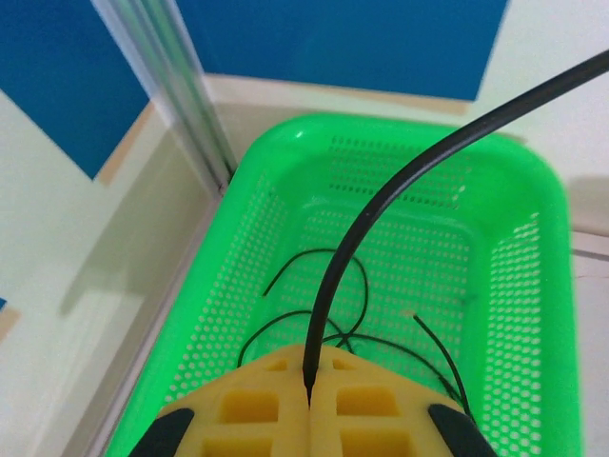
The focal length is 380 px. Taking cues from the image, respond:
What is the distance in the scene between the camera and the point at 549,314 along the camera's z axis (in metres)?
0.244

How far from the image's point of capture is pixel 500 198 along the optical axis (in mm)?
329

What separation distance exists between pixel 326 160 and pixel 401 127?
0.264 ft

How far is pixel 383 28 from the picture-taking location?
0.892 feet

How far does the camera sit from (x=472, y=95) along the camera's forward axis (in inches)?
11.69

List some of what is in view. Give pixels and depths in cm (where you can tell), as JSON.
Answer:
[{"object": "metal post", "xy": [182, 106], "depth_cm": 37.2}, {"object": "black cable", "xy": [400, 182]}, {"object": "green basket", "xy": [239, 248], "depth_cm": 32.0}]

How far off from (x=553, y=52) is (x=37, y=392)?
46.1 cm

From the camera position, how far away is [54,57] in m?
0.254

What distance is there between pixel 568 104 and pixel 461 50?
0.093 meters

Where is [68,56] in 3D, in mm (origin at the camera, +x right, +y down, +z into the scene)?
(-168, -122, 264)

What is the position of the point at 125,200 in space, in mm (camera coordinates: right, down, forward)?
(-168, -26, 347)

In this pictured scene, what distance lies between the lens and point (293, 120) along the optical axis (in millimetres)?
355

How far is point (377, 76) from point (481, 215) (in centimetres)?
16.6

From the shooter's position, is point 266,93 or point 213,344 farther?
point 266,93

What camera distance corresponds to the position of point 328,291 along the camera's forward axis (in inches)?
3.14

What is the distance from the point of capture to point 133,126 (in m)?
0.339

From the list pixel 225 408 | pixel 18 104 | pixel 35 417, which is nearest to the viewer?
pixel 225 408

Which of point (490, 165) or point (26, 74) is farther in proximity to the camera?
point (490, 165)
